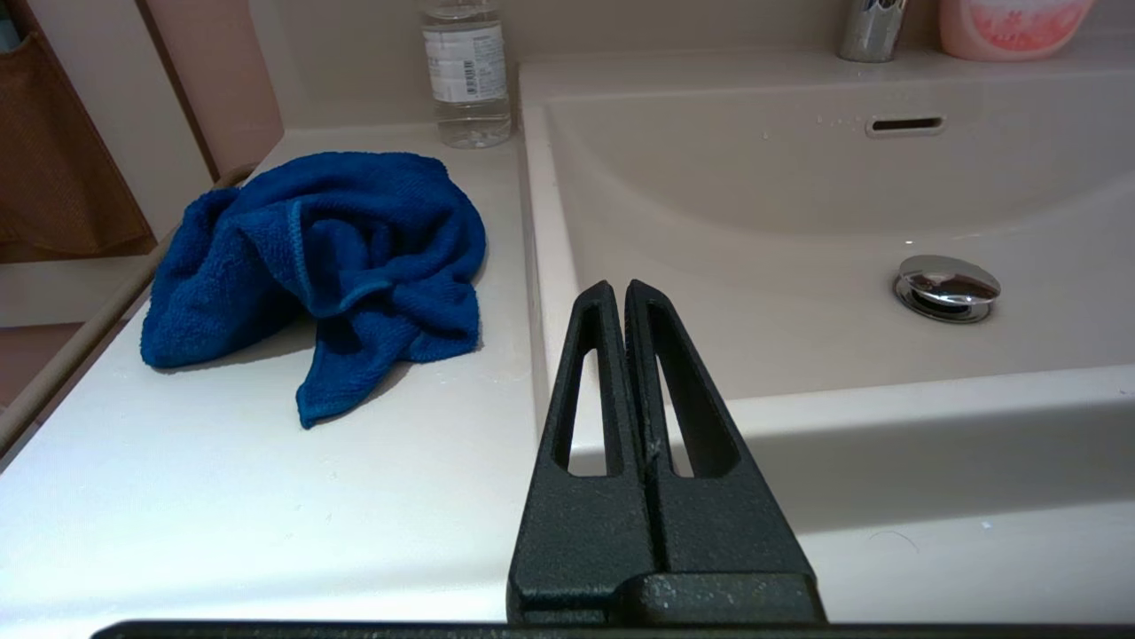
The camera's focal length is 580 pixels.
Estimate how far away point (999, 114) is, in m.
0.465
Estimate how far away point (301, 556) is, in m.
0.192
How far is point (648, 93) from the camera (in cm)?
43.4
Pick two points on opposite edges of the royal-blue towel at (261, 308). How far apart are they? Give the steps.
Physical size ~ 17.5 cm
Edges: (141, 355), (482, 223)
Apparent size = sqrt((482 - 141)**2 + (355 - 223)**2) = 366 px
